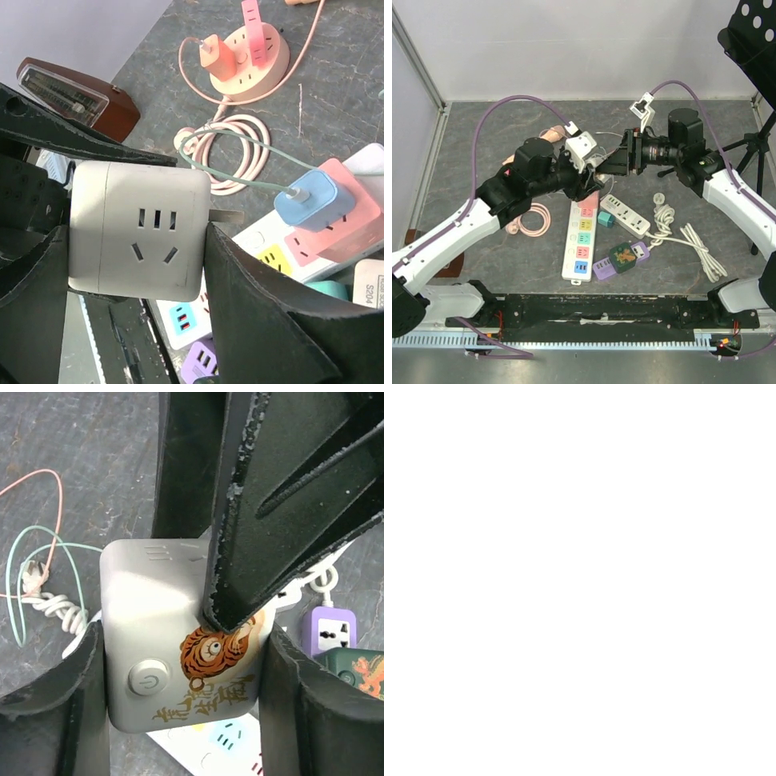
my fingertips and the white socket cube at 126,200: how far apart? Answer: approximately 0.7 inches
